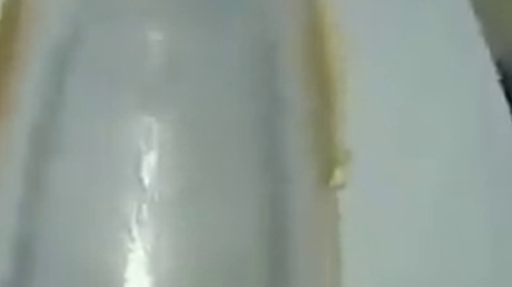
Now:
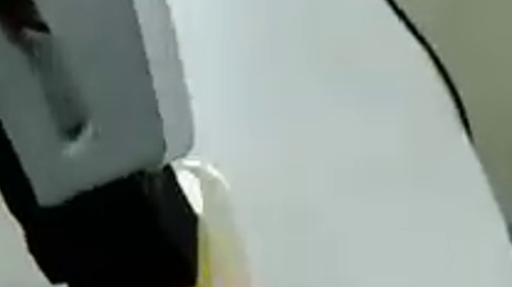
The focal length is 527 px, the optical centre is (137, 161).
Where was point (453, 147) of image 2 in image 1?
[456, 8]
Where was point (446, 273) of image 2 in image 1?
[451, 91]
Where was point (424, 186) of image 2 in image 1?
[433, 24]
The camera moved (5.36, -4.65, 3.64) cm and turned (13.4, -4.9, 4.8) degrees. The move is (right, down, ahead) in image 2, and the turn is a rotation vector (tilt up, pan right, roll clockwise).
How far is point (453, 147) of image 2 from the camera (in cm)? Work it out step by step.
Match in image 1: (456, 8)
Lens distortion: too large to triangulate
Depth by eye ≈ 24.7 cm
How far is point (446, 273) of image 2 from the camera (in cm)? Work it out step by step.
Match in image 1: (451, 91)
Lens distortion: too large to triangulate
Depth by eye ≈ 20.4 cm
